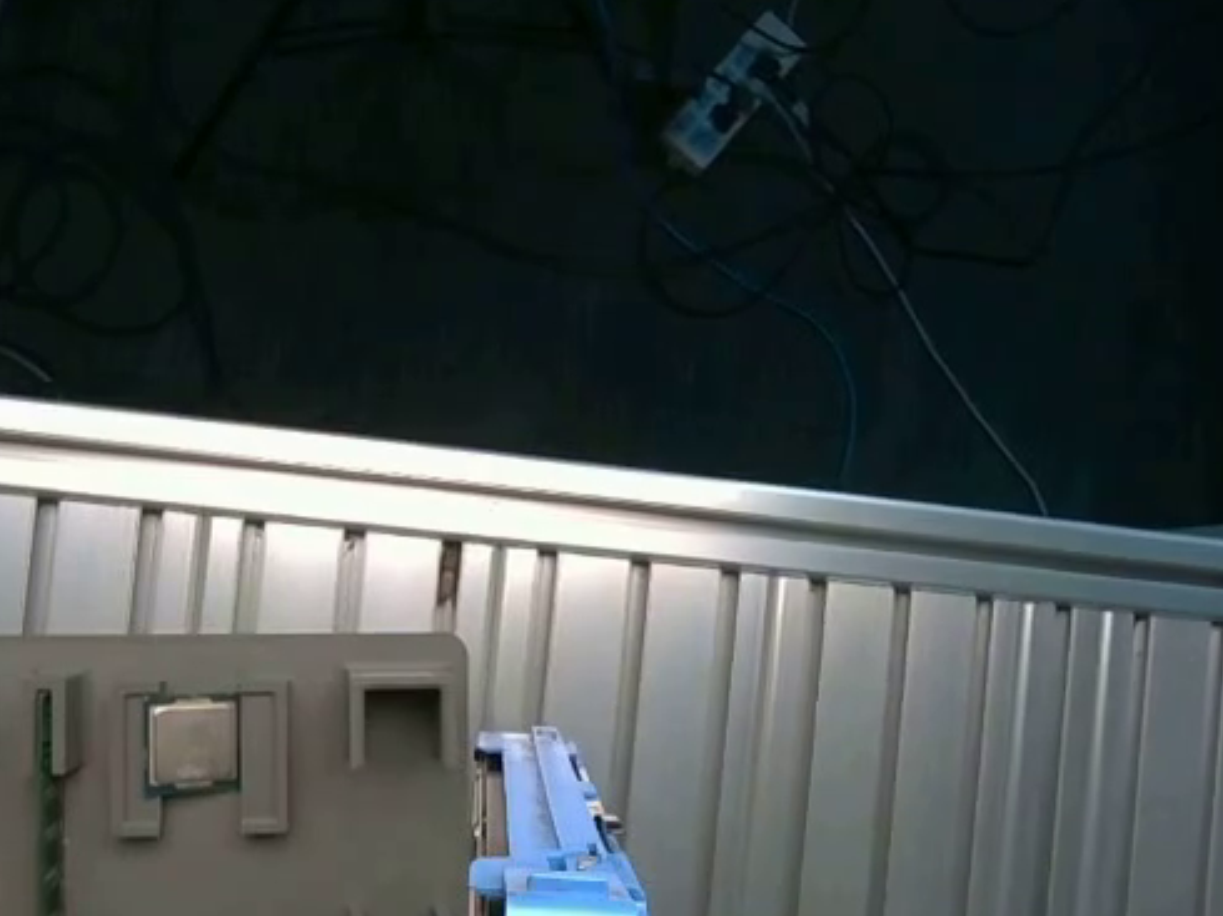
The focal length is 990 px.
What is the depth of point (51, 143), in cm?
119.5
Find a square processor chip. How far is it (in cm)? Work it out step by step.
Location: (190, 745)
Edge pixels: (148, 745), (238, 745)
Span in pixels = 238 − 148 = 90 px
Real span ≈ 3.3 cm
Depth = focal length × real span / span in pixels = 990 × 3.3 / 90 = 36.3 cm
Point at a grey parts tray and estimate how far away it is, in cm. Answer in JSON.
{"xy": [325, 707], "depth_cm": 39.1}
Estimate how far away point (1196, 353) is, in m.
1.38
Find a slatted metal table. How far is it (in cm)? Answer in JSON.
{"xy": [869, 735], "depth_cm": 43.2}
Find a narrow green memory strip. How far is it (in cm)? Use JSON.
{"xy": [48, 904], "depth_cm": 35.8}
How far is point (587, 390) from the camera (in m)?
1.28
